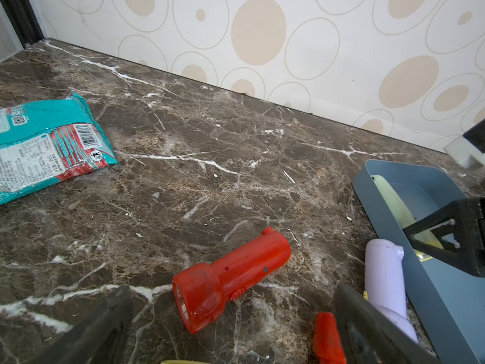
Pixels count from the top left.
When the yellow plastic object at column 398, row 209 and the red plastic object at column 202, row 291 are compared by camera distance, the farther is the yellow plastic object.
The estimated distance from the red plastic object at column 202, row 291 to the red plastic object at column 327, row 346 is 0.118 meters.
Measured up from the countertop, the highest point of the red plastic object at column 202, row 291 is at 0.044 meters.
